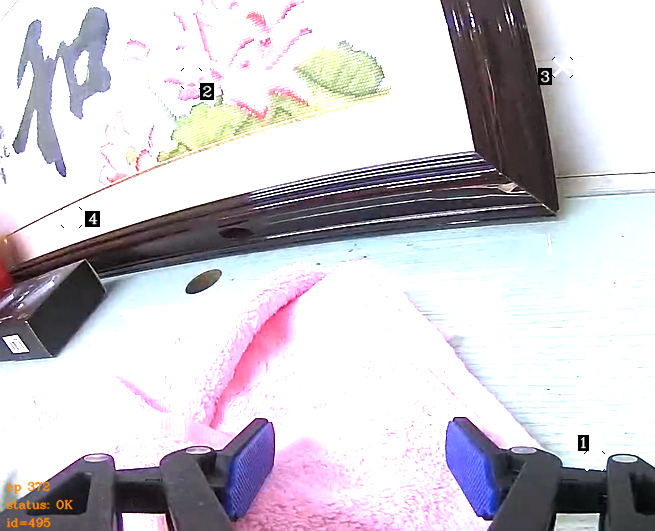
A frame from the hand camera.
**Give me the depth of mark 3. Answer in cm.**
29.3

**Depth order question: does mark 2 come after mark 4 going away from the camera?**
No.

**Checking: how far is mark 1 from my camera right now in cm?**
13.6

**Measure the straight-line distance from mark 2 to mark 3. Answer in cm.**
29.1

